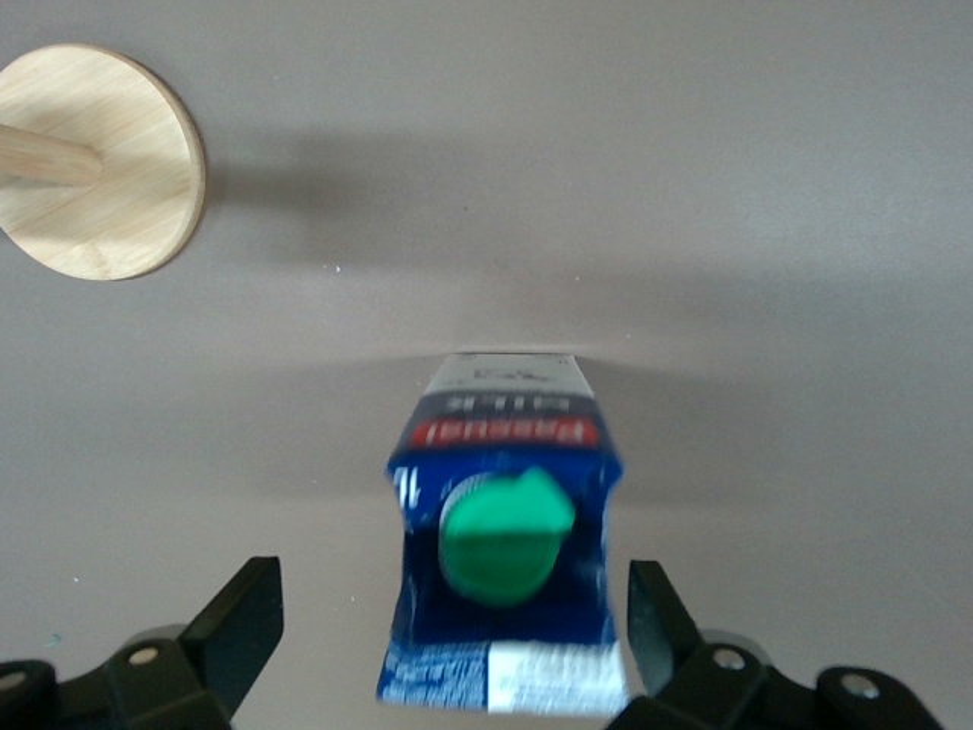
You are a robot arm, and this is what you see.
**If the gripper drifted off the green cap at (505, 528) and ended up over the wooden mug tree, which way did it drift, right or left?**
left

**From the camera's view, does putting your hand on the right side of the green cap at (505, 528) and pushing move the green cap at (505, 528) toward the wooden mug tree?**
yes

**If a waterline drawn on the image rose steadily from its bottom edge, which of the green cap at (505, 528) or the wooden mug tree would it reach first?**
the green cap

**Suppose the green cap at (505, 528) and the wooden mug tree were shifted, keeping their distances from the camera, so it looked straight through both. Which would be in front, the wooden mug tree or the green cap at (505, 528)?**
the green cap

